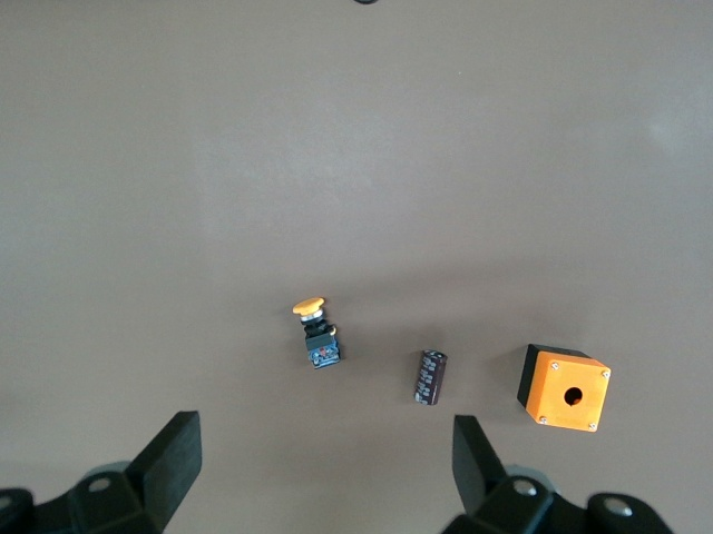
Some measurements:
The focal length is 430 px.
**Question:** What's the camera's distance to the point at column 550, row 19?
**Answer:** Approx. 49 centimeters.

**Question:** Tell me how far into the scene the point at column 400, row 393 sits, measured from the camera.
**Answer:** Approx. 55 centimeters.

**Question:** Based on this photo, what's the distance between the point at column 204, row 282 and the point at column 677, row 286?
**Answer:** Approx. 59 centimeters.

**Question:** Say whether the point at column 204, row 282 is located less than 30 centimeters from the camera that shot this.
**Answer:** No.

**Question:** Distance of the point at column 461, row 260 from the lens?
**Answer:** Approx. 53 centimeters.

**Question:** What is the distance between the camera and the point at column 628, row 119?
**Answer:** Approx. 50 centimeters.

**Question:** Quick one: depth of the point at column 177, row 399?
**Answer:** Approx. 55 centimeters.

